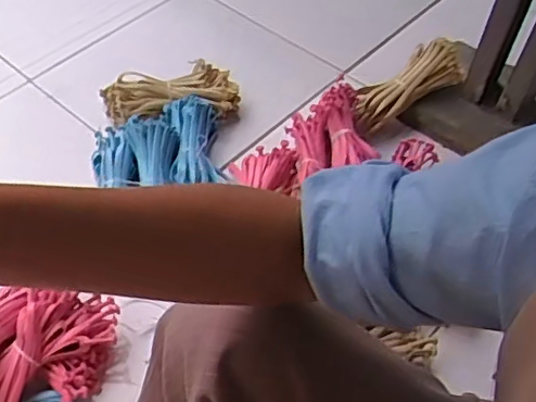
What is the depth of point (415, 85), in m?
1.01
